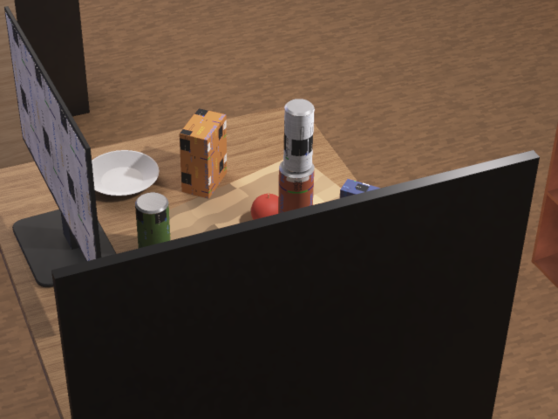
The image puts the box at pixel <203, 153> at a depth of 8.5 ft.
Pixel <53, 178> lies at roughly 8.0 ft from the camera.
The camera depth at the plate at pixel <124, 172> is 8.9 ft.
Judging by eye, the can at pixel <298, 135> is 7.3 ft from the camera.
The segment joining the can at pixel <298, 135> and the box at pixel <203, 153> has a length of 1.3 ft.
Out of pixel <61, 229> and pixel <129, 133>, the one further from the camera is pixel <129, 133>.
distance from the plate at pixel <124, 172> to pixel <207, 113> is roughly 0.8 ft
